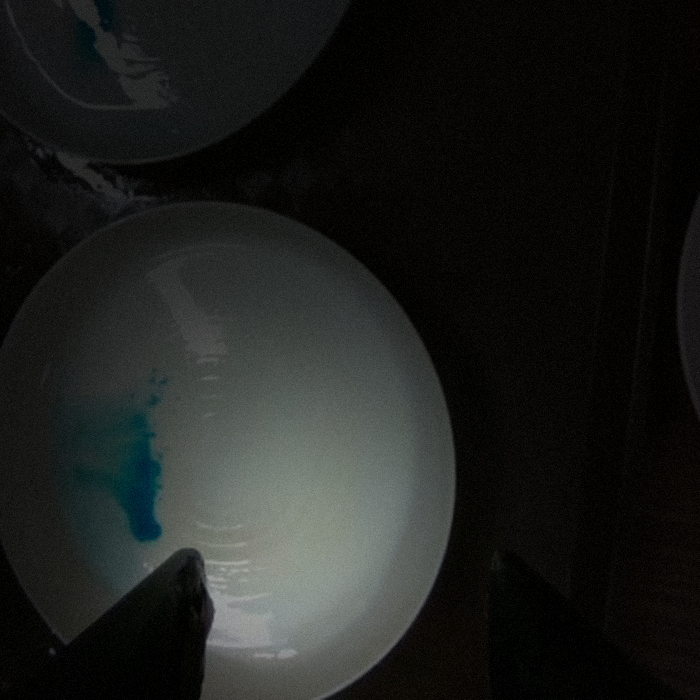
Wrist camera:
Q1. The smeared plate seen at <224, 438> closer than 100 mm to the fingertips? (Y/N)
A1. N

